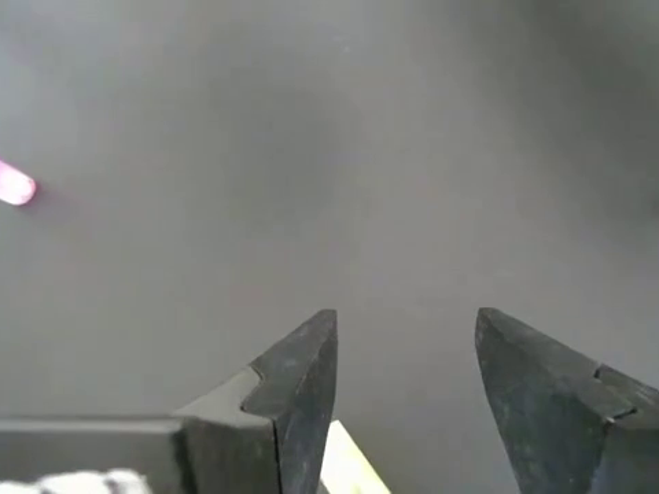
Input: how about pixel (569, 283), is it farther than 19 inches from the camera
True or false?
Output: false
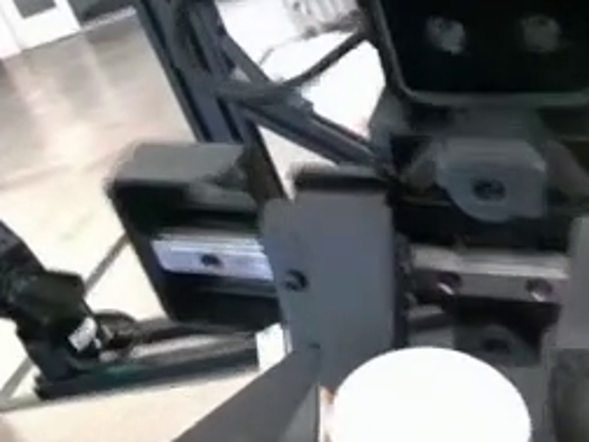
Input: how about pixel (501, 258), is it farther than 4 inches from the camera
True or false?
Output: true
